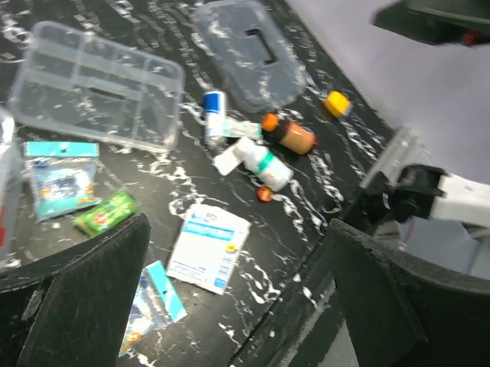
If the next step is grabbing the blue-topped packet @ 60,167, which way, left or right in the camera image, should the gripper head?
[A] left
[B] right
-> [A] left
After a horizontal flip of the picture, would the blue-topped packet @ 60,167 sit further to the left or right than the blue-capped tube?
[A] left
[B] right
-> [B] right
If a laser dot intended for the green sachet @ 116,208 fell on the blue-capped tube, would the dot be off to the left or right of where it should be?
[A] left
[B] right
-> [B] right
